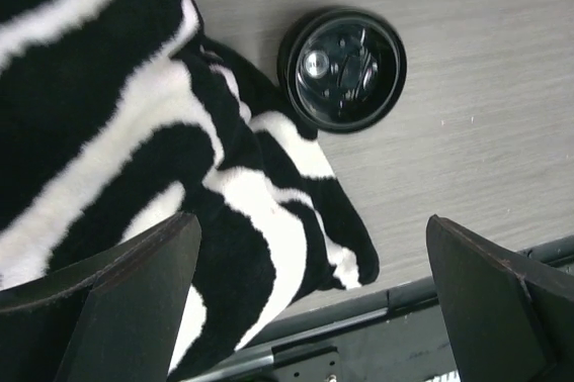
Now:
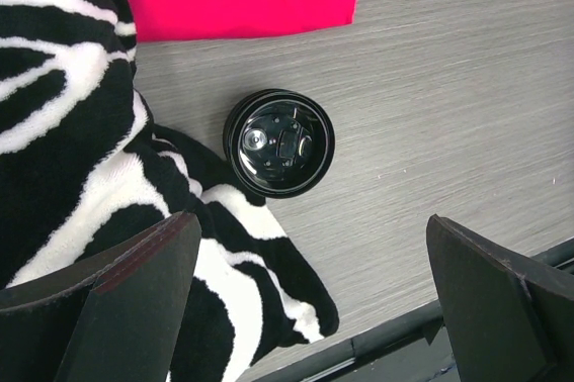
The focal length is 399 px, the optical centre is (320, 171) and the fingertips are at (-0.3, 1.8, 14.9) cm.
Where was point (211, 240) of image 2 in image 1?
[258, 172]
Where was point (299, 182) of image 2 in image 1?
[357, 118]
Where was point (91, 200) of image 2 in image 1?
[130, 111]
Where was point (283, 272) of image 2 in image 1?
[329, 215]
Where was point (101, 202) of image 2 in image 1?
[142, 116]
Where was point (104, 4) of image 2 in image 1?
out of view
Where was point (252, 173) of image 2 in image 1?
[308, 102]
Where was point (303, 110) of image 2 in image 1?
[372, 34]
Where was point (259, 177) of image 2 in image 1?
[315, 107]
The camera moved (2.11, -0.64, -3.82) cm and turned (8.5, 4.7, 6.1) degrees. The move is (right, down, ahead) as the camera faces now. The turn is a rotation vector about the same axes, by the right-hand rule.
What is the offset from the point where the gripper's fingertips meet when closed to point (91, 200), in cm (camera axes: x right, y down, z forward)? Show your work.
Match in image 1: (130, 111)
Lens distortion: small
With the camera's turn undone = (130, 111) rotated by (-8.5, -4.7, -6.1) degrees = (87, 192)
Shift in y = 192 − 200 = -8 px, too small to triangulate
Estimated depth ≈ 20.6 cm
Right of the camera ≈ -12.0 cm
Down from the camera ≈ 1.5 cm
Offset = (right, down, depth) − fingertips = (-12.0, 1.5, 20.6) − (-0.3, 1.8, 14.9) = (-11.7, -0.3, 5.7) cm
Between the fingers? no
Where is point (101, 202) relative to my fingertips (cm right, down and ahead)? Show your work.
Match in image 1: (142, 116)
Lens distortion: small
With the camera's turn undone = (142, 116) rotated by (-8.5, -4.7, -6.1) degrees = (101, 196)
Shift in y = 196 − 202 = -6 px, too small to triangulate
Estimated depth ≈ 21.4 cm
Right of the camera ≈ -11.9 cm
Down from the camera ≈ 1.7 cm
Offset = (right, down, depth) − fingertips = (-11.9, 1.7, 21.4) − (-0.3, 1.8, 14.9) = (-11.6, -0.1, 6.5) cm
Between the fingers? no
